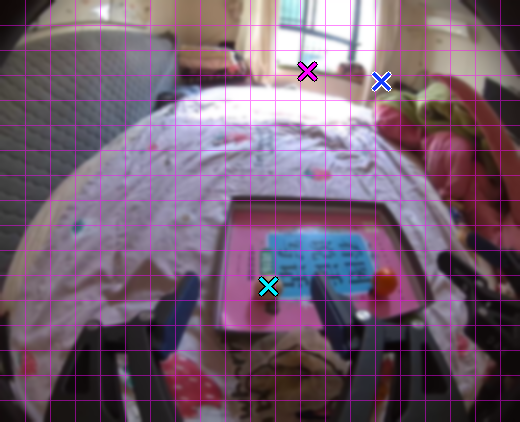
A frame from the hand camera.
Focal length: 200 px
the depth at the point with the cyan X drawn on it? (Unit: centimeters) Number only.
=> 22.2
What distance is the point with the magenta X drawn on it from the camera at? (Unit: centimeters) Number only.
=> 209.1
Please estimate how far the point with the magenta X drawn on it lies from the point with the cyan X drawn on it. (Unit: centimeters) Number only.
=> 291.3
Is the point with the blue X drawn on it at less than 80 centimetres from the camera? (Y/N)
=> N
